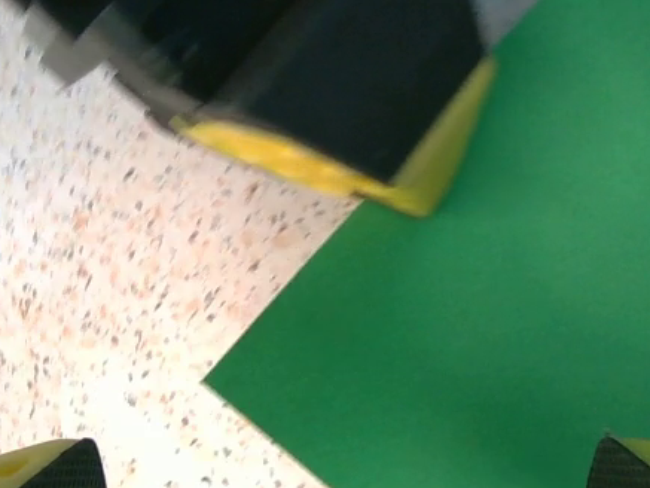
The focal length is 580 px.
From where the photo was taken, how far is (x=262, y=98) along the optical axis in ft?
0.307

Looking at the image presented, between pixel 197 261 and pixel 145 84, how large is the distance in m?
0.099

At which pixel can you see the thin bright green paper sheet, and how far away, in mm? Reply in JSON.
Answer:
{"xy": [573, 262], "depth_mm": 153}

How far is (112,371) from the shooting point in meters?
0.190

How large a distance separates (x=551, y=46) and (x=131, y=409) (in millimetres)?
168

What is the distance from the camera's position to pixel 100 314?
0.196 meters

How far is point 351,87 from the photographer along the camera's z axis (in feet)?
0.335

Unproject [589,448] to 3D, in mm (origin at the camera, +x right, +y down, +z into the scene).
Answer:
(67, 52, 144)

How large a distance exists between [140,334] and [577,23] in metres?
0.163

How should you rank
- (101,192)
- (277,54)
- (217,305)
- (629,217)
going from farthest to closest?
(101,192) > (217,305) > (629,217) > (277,54)

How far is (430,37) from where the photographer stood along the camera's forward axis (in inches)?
4.30

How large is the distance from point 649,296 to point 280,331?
0.324 feet

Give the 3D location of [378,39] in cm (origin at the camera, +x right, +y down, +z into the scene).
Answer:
(0.9, -3.6, 10.3)

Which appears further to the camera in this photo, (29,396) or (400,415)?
(29,396)

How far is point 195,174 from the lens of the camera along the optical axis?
0.198 m

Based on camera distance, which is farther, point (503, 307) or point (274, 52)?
point (503, 307)

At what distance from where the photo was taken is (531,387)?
5.89 inches

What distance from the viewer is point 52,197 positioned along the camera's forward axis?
0.212 meters
